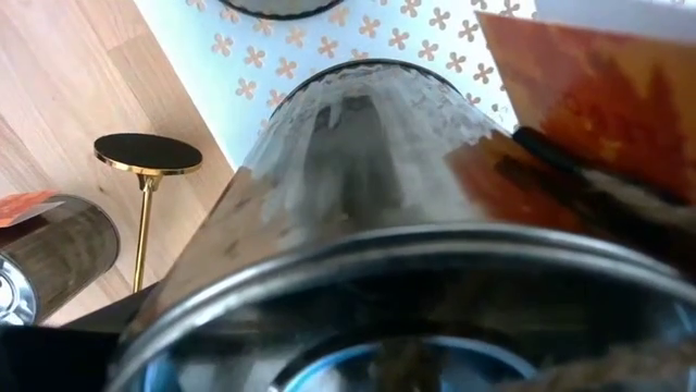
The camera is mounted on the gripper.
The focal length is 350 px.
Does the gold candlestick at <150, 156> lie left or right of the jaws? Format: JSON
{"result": "left"}

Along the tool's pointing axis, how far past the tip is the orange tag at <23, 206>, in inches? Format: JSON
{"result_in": 4}

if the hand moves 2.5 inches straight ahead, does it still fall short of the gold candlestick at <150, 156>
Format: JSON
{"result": true}

